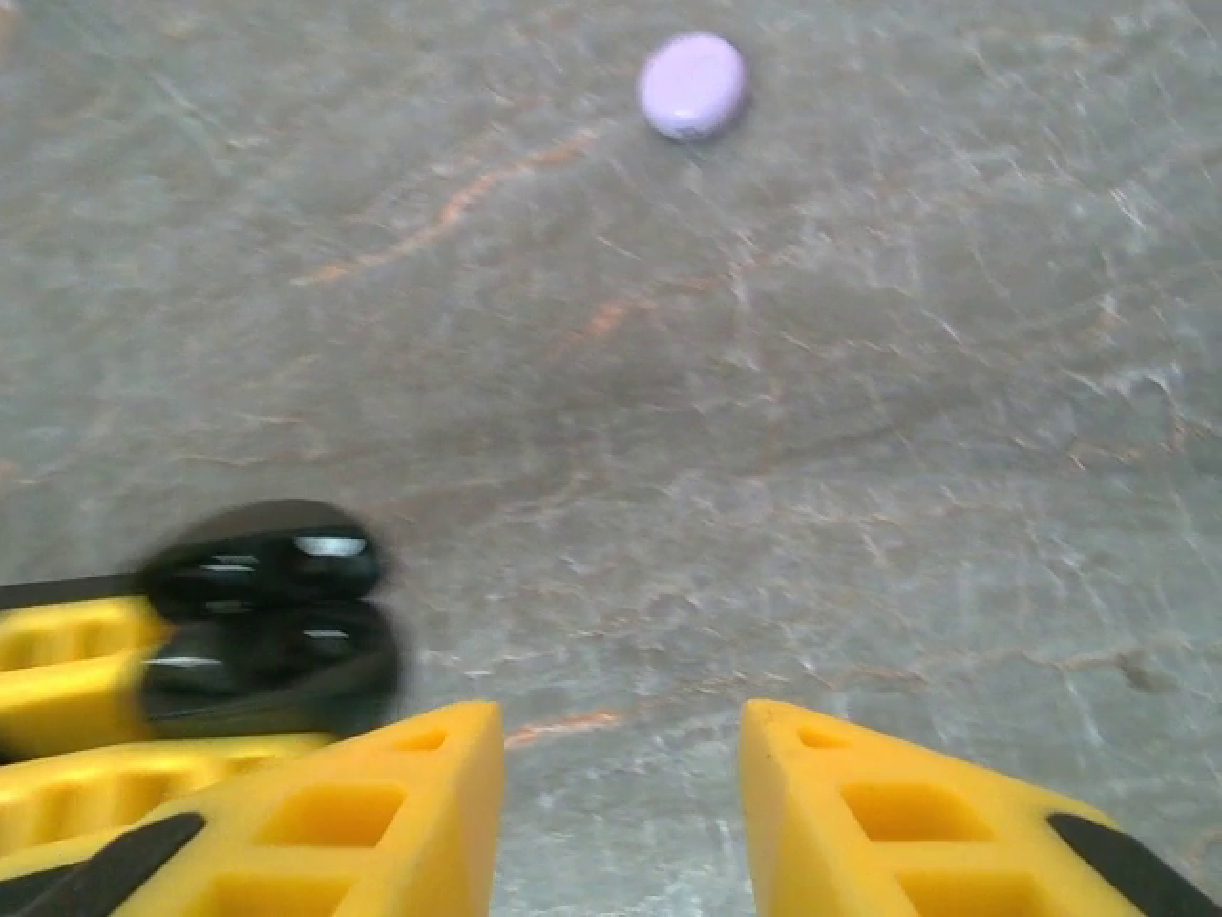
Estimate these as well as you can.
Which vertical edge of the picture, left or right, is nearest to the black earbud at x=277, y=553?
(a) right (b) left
b
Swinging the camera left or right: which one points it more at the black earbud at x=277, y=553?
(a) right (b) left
b
